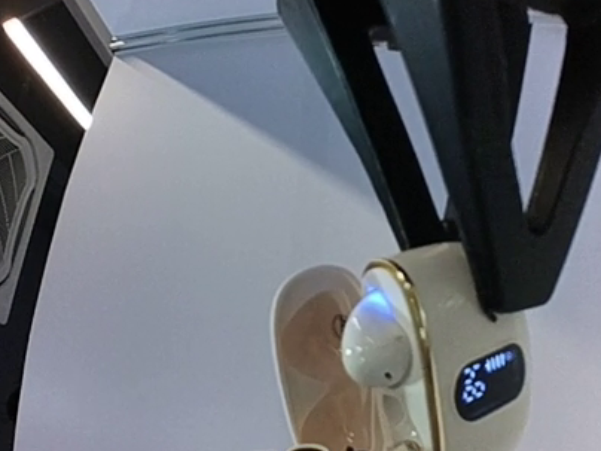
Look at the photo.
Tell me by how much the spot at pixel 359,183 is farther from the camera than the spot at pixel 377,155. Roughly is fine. 646 mm
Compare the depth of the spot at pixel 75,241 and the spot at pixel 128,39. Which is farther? the spot at pixel 128,39
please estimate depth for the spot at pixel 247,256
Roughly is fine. 733 mm
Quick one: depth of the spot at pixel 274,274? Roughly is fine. 713 mm
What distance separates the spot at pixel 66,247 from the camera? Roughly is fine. 791 mm
